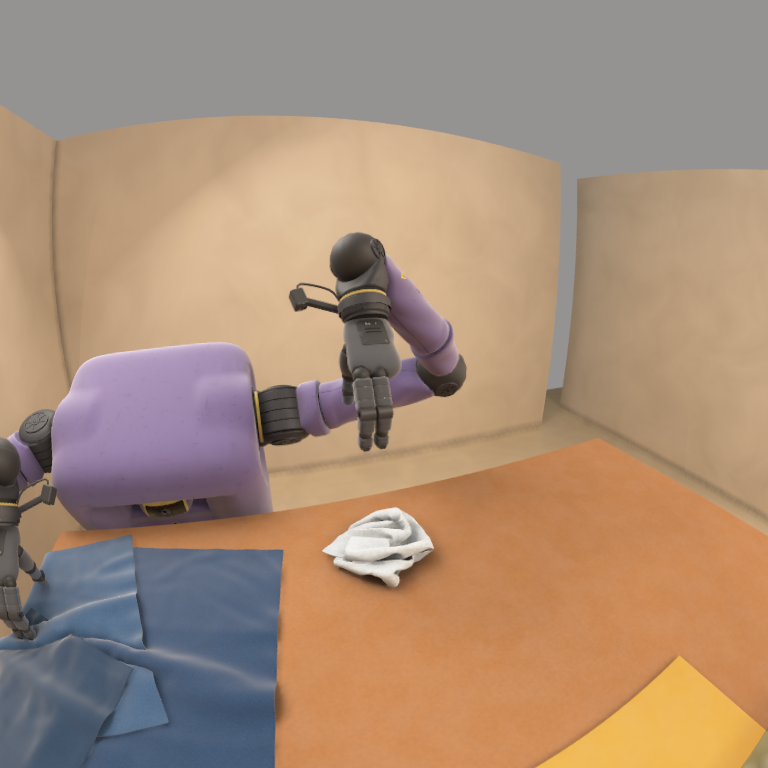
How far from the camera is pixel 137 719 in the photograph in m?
0.23

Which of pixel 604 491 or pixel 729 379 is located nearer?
pixel 604 491

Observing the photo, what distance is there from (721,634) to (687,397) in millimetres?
2194

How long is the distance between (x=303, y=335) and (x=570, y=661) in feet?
5.94

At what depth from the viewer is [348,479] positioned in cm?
205.9

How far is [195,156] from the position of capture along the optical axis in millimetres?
1468

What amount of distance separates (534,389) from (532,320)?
0.50 m

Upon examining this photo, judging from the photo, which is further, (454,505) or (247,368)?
(247,368)

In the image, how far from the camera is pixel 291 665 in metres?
0.34

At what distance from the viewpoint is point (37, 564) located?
3.121 feet

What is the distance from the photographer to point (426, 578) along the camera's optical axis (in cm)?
48.8

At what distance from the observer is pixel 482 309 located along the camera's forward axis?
7.430 feet

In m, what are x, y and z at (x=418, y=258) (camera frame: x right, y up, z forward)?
(0.187, 0.681, 2.027)

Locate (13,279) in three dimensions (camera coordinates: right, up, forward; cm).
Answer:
(-147.2, 41.5, 100.0)

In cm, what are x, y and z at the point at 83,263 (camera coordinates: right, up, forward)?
(-144.6, 58.0, 141.3)

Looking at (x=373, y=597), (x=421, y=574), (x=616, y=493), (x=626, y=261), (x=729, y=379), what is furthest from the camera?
(x=626, y=261)

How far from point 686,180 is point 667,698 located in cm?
262.7

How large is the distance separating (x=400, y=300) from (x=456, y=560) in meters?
0.38

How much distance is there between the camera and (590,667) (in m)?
0.32

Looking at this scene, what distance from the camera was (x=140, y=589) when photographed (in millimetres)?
415

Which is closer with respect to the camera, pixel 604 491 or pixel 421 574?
pixel 421 574

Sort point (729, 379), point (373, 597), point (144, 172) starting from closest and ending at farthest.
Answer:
1. point (373, 597)
2. point (144, 172)
3. point (729, 379)

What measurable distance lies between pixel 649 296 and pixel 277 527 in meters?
2.60
